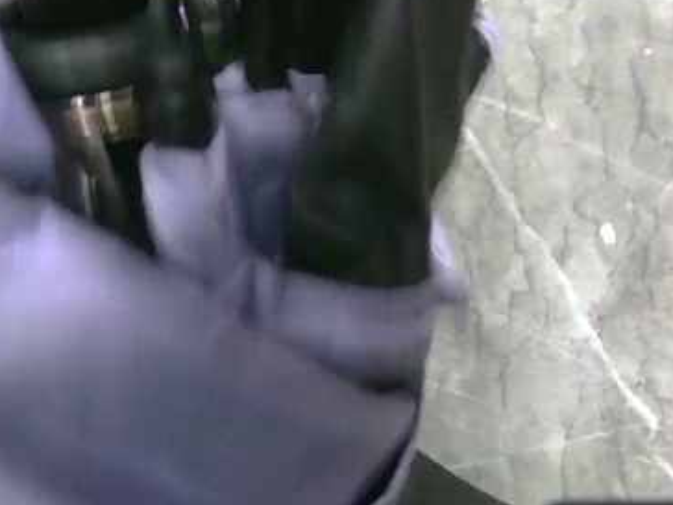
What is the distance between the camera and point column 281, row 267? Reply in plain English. In camera coordinates, point column 281, row 267 has a depth of 7.2 centimetres.
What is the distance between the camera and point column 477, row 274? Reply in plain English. In camera coordinates, point column 477, row 274 has a depth of 18.7 centimetres.
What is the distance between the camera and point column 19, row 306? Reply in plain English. In camera coordinates, point column 19, row 306 has a depth of 5.9 centimetres.
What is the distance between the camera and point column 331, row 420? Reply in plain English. In camera coordinates, point column 331, row 420 has a depth of 7.1 centimetres.
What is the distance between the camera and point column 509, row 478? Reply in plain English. In camera coordinates, point column 509, row 478 has a depth of 19.8 centimetres.
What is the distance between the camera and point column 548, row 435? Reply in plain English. In camera coordinates, point column 548, row 435 has a depth of 19.4 centimetres.
